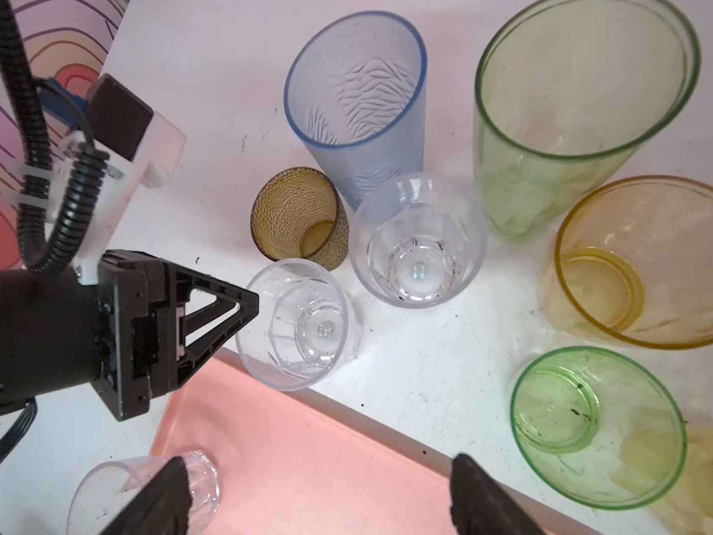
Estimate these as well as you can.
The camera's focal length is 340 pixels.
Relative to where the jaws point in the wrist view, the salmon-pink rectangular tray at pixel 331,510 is 7.7 inches down.
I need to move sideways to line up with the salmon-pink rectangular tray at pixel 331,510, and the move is 0.7 inches right.
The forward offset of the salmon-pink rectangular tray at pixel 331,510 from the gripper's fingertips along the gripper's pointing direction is 4.2 inches.
